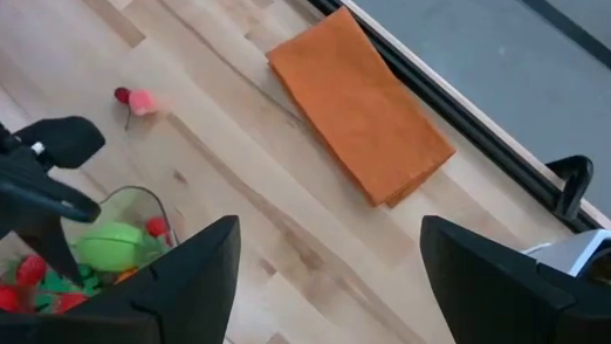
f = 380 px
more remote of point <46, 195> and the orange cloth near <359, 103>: the orange cloth near <359, 103>
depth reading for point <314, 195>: 44.7cm
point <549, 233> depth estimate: 45.3cm
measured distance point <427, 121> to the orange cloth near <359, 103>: 8.4cm
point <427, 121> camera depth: 45.9cm
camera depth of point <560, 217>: 45.1cm
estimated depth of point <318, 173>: 45.3cm
